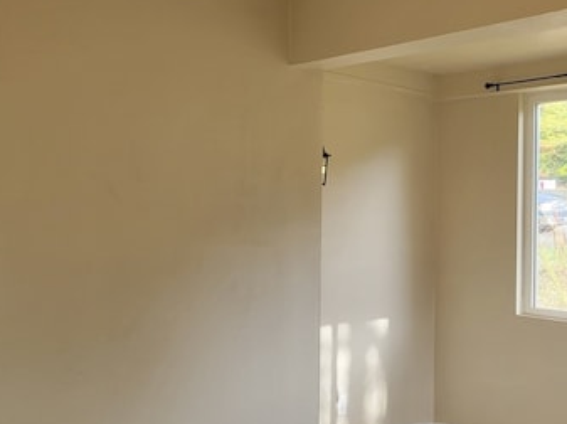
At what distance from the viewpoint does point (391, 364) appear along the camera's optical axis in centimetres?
459

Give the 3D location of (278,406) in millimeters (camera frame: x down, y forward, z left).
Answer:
(821, 3276, 16)

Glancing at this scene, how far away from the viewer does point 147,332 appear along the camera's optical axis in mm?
2956

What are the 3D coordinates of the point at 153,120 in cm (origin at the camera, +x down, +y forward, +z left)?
(-35, 296, 48)

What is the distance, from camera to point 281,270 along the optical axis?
10.7ft

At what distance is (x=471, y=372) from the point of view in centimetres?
458

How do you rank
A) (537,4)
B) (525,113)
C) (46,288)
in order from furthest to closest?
(525,113) → (46,288) → (537,4)

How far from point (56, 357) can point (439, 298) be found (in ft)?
8.87

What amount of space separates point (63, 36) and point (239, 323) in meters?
1.29

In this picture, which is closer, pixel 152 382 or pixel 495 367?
pixel 152 382

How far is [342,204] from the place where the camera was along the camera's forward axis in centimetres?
435

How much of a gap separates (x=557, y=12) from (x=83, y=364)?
2.00 metres

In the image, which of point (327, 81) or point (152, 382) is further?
point (327, 81)

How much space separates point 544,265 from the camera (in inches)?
167

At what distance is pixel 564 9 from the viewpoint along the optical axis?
7.04 feet

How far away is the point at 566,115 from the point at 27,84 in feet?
9.24

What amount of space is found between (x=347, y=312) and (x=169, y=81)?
6.39 ft

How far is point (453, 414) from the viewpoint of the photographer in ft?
15.4

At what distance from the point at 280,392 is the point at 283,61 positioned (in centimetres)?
141

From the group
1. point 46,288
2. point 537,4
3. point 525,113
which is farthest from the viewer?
point 525,113

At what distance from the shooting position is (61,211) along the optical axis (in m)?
2.77

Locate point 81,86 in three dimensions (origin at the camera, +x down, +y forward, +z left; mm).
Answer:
(-447, 2801, 711)
